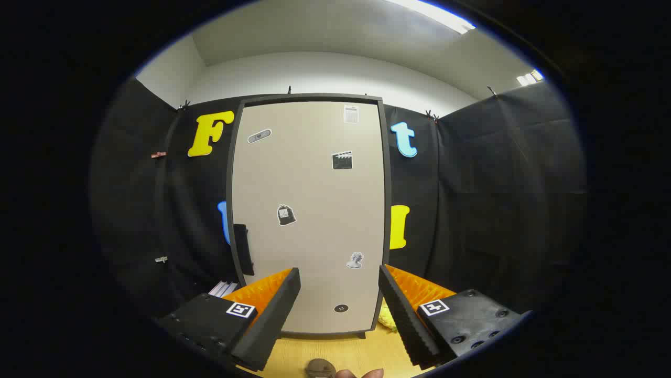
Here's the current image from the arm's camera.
> Which of the surface at x=289, y=151 and the surface at x=468, y=129 is at the greater distance from the camera? Use a full sentence.
Checking the surface at x=289, y=151 against the surface at x=468, y=129, the farther from the camera turns out to be the surface at x=468, y=129.
> Quick one: depth of the surface at x=433, y=93? Use a full sentence.
The depth at the surface at x=433, y=93 is 123.9 cm.
> Need depth of the shoe cabinet door located at x=309, y=210 from the camera. Use a full sentence.
The camera sees the shoe cabinet door located at x=309, y=210 at a depth of 37.9 cm.
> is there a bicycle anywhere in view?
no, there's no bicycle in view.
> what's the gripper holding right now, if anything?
nothing, the jaws are empty
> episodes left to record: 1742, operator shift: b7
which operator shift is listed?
the operator shift listed is b7.
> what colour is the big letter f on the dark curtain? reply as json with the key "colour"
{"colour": "yellow"}
